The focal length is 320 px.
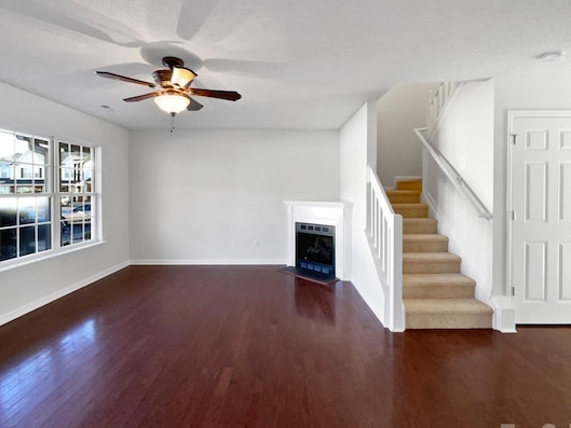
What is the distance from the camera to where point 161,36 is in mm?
2386

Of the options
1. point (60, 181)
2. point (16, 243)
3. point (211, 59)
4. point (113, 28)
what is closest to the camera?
point (113, 28)

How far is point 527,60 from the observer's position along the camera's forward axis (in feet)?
9.89

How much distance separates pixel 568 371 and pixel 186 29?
3855 millimetres

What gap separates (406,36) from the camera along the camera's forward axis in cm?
251

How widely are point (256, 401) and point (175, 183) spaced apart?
476cm

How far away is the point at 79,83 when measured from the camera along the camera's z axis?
3.39 meters

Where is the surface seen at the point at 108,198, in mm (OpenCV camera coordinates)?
(-3006, -248, 5220)

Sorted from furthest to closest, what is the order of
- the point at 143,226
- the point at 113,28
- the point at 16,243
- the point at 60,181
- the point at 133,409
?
the point at 143,226 → the point at 60,181 → the point at 16,243 → the point at 113,28 → the point at 133,409

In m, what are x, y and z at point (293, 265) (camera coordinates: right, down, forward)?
(0.12, 0.96, 5.81)

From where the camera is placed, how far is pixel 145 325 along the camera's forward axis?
3.19 m

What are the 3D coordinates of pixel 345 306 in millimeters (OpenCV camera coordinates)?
(723, 1136, 3864)

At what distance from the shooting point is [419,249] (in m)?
4.12

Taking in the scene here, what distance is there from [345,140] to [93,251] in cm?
450

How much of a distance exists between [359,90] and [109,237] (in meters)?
4.53

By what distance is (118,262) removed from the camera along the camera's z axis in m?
5.54

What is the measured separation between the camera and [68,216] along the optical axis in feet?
14.4

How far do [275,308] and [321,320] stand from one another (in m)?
0.60

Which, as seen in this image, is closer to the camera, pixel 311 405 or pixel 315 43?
pixel 311 405

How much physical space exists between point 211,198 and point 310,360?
4.10 m

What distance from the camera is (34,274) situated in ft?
11.7

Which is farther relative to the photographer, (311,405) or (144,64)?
(144,64)
